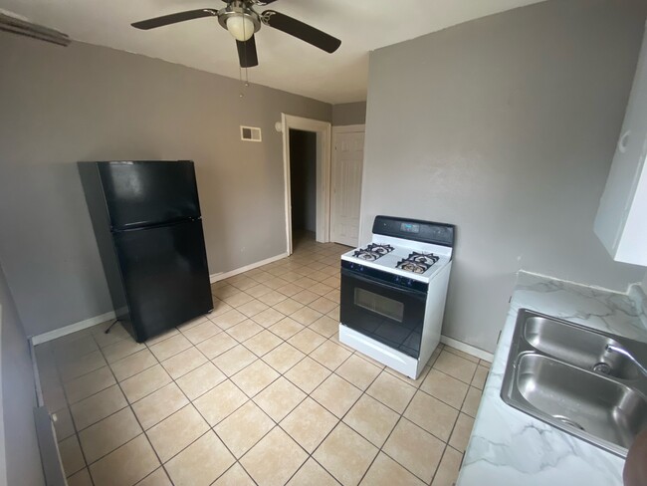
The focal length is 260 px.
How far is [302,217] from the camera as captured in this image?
593 centimetres

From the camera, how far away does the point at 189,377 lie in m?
1.93

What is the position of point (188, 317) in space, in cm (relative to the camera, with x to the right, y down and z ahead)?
(-126, 69, 247)

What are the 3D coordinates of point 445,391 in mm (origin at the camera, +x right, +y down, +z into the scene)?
(843, 1029, 1828)

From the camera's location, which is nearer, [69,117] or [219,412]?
[219,412]

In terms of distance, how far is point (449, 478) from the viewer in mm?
1330

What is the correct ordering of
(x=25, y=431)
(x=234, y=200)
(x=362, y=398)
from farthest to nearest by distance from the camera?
(x=234, y=200) > (x=362, y=398) > (x=25, y=431)

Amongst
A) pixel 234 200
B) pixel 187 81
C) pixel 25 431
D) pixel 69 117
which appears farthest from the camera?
pixel 234 200

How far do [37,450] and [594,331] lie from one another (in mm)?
2483

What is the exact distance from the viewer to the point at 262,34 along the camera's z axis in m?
1.94

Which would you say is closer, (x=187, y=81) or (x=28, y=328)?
(x=28, y=328)

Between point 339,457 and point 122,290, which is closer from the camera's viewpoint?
point 339,457

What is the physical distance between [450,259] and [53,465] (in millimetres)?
2477

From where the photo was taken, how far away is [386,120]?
7.22 feet

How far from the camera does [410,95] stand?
2.04 m

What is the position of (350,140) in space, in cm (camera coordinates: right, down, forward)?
(44, -166, 430)

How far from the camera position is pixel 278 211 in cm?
397

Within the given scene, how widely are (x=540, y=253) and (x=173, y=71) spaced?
11.5 feet

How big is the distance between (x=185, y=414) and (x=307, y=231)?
441 centimetres

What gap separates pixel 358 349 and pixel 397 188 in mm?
1377

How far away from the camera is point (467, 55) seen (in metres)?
1.77

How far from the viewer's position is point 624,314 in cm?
133

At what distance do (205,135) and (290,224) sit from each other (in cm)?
174
